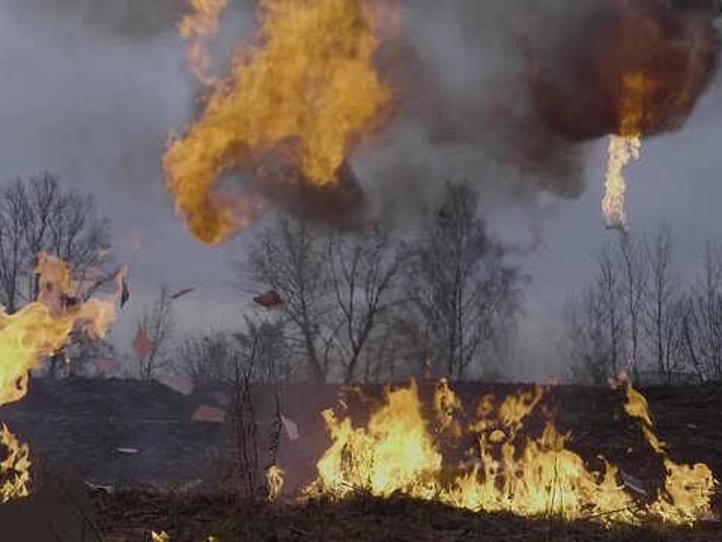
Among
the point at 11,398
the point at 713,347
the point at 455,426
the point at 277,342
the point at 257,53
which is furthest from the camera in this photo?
the point at 713,347

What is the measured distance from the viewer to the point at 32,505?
5.75 meters

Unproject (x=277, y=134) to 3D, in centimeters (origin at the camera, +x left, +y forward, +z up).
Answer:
(114, 1170, 186)

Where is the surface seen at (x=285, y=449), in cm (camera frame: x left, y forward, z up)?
(140, 1576, -328)

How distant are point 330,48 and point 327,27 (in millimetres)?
288

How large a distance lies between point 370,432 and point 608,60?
6.05 m

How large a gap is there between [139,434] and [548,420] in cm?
810

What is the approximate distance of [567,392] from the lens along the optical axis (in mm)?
19357

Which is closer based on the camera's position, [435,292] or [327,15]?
[327,15]

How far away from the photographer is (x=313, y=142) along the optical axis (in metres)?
12.0

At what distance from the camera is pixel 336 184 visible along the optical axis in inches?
514

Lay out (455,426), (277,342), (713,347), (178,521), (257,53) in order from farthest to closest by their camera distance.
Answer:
(713,347) > (277,342) > (455,426) > (257,53) > (178,521)

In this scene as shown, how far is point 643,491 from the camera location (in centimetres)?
1232

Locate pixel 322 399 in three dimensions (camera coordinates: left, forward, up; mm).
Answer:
(837, 18661, -2802)

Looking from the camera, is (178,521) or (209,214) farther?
(209,214)

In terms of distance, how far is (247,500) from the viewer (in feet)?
29.0

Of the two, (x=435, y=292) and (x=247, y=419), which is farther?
(x=435, y=292)

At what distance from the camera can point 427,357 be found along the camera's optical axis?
2920cm

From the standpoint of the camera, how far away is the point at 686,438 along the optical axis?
16.1 meters

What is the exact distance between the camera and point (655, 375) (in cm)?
3922

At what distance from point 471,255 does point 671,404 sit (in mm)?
10624

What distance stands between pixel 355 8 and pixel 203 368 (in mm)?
25068

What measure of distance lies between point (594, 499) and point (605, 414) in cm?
727
